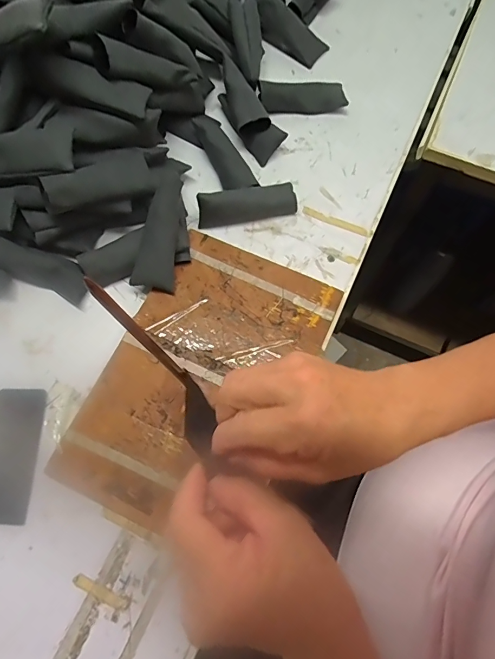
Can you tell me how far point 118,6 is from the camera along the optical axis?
0.376 metres

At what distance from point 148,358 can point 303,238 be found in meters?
0.209

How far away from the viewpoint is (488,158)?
465 mm

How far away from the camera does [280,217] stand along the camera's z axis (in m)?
0.448

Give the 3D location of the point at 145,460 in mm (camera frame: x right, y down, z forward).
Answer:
(-90, 115, 355)

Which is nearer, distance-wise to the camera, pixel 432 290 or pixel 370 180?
pixel 370 180

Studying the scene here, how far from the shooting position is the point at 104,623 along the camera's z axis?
0.323 meters

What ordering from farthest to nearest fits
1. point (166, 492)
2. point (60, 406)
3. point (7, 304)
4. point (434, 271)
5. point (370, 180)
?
point (434, 271), point (370, 180), point (7, 304), point (60, 406), point (166, 492)

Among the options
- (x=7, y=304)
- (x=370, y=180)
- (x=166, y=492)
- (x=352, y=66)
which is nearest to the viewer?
(x=166, y=492)

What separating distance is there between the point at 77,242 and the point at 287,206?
0.226 meters

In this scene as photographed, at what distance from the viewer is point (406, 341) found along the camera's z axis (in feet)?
3.375

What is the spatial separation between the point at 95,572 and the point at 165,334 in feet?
0.690

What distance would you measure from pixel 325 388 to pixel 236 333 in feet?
0.638

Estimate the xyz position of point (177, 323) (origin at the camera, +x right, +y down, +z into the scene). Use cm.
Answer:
(-6.8, -0.6, 39.7)

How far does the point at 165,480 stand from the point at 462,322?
806mm

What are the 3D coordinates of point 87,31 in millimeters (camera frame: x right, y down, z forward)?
(-147, -275, 373)

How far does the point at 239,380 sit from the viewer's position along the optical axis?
0.732ft

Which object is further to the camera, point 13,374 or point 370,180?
point 370,180

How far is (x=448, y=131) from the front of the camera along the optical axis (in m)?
0.496

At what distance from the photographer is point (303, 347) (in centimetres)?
38.8

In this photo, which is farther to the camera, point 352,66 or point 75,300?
point 352,66

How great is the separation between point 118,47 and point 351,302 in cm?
77.2

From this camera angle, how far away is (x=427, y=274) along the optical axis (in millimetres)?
853
